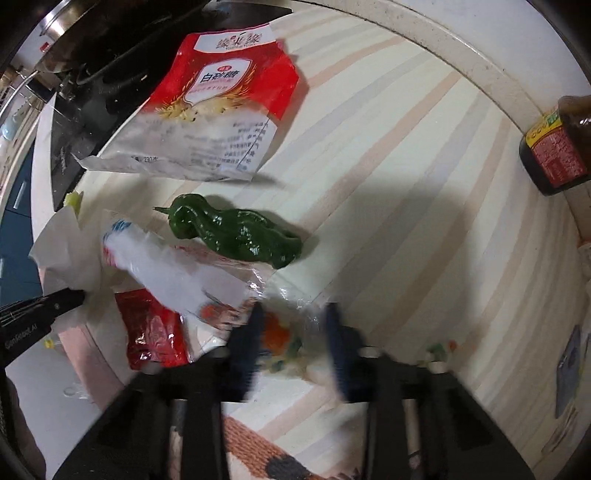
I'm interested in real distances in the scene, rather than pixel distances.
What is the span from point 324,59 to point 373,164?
13.2 centimetres

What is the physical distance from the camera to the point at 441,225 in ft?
0.444

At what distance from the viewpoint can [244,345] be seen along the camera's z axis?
78 mm

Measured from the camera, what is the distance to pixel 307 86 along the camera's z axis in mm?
160

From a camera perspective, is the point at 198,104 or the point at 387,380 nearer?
the point at 387,380

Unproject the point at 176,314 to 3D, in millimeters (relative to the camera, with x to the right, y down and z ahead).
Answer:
(-78, 43, 132)

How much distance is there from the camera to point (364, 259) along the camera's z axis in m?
0.135

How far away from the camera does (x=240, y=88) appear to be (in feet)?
0.494

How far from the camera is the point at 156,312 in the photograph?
131mm

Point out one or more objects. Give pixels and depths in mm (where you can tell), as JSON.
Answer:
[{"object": "green pepper", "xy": [236, 231], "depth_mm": 123}, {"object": "clear plastic wrapper", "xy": [185, 273]}]

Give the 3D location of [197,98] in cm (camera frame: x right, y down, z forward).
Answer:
(-8.6, -13.4, 15.6)

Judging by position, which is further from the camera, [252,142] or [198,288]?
[252,142]

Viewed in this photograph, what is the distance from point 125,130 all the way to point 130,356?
0.707 feet

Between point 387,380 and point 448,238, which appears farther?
point 448,238

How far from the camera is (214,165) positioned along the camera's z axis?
0.145 m

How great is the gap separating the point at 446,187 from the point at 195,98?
223mm

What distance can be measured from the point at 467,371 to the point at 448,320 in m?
0.053

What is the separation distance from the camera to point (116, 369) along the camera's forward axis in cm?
13.1
